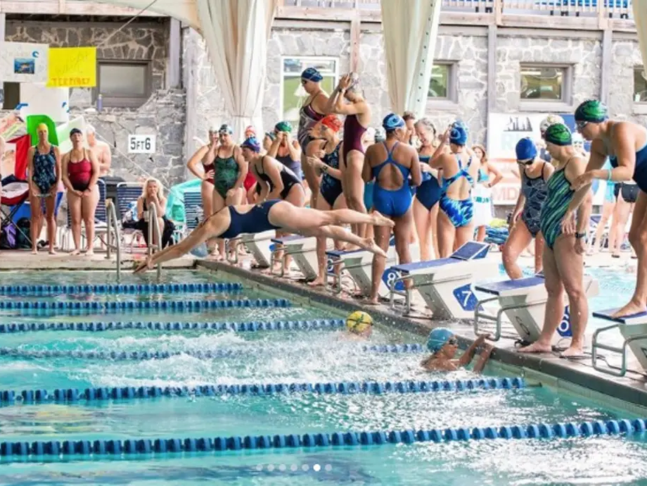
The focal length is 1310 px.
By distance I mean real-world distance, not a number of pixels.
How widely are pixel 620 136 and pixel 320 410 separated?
206 cm

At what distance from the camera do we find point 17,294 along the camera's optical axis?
1175 centimetres

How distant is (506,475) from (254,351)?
3.39 metres

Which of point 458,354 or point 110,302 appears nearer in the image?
point 458,354

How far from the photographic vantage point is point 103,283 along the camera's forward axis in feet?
41.7

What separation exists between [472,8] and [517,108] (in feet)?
6.68

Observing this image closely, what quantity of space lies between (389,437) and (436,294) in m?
3.20

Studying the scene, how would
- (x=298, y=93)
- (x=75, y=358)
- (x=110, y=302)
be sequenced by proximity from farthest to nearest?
(x=298, y=93)
(x=110, y=302)
(x=75, y=358)

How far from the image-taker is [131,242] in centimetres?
1643

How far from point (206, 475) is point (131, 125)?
51.1 feet

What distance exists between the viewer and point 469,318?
8.99 metres

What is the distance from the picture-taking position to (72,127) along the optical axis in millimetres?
16542

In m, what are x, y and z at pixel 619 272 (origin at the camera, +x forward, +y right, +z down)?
(13.92, 3.12, 0.31)

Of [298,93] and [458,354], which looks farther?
[298,93]

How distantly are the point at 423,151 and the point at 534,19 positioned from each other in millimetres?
11037

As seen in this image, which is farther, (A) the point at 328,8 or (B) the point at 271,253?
(A) the point at 328,8

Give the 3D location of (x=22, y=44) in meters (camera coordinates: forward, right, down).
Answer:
(15.81, -3.63, -2.39)

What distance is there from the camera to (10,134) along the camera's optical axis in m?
16.9

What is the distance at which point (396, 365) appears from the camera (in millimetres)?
7820

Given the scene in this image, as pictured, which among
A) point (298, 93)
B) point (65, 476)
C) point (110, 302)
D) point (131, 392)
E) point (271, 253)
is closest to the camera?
point (65, 476)

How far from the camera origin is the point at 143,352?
821 cm

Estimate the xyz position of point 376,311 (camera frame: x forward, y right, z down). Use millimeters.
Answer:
(9534, 384, 497)

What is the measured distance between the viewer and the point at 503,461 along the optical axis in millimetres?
5440
